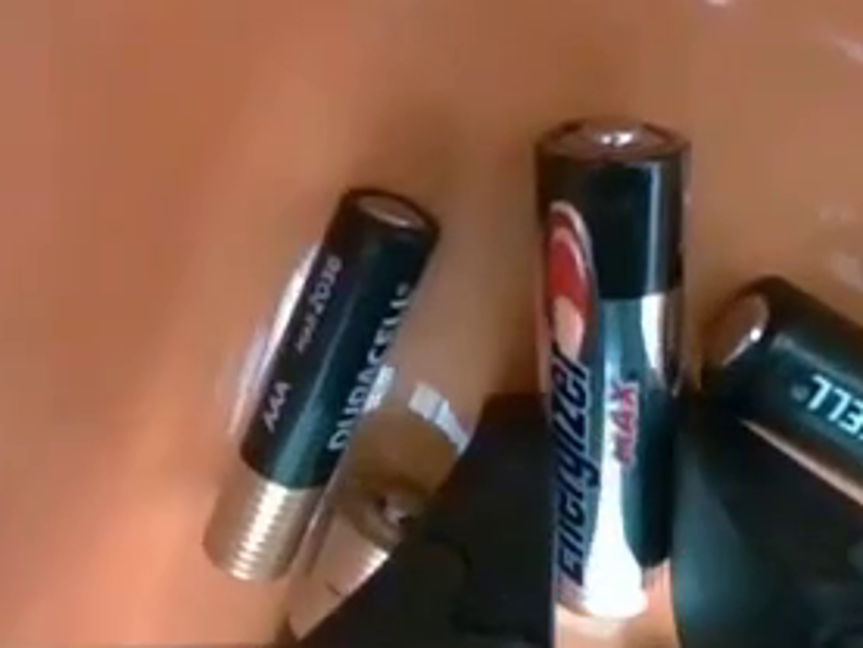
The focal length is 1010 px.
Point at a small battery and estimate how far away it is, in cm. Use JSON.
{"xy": [378, 244], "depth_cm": 9.0}
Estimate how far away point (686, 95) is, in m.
0.09
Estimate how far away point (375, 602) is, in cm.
6.3
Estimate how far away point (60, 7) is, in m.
0.09
